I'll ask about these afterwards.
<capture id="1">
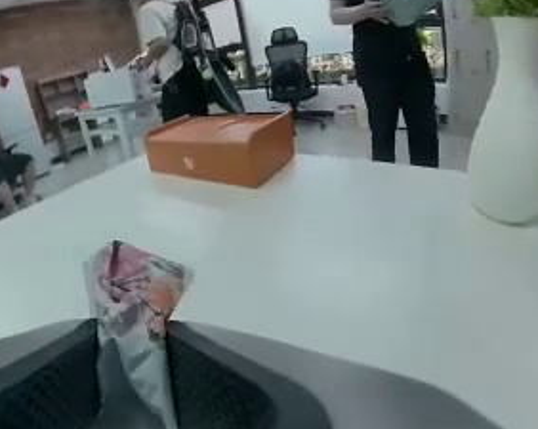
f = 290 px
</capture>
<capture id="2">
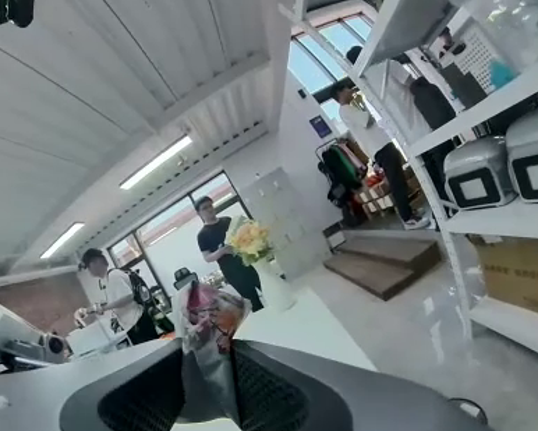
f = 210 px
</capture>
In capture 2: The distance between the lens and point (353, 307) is 1.87 meters.
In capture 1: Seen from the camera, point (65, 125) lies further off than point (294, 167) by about 2.82 meters.
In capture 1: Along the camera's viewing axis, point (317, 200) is 0.39 meters out.
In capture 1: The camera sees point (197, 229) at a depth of 0.35 meters.
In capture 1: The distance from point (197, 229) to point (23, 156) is 2.56 meters.
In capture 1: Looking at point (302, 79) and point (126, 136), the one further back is point (302, 79).
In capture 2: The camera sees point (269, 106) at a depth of 3.38 meters.
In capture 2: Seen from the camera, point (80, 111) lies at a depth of 1.37 meters.
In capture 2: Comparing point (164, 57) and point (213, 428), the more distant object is point (164, 57).
